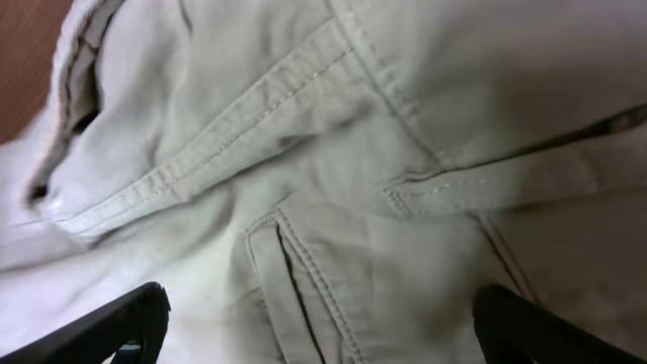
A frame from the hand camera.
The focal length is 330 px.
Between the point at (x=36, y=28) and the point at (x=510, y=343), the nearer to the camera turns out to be the point at (x=510, y=343).
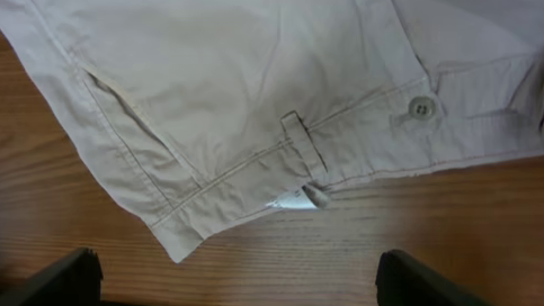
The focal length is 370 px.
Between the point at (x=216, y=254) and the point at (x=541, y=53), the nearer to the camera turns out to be the point at (x=541, y=53).
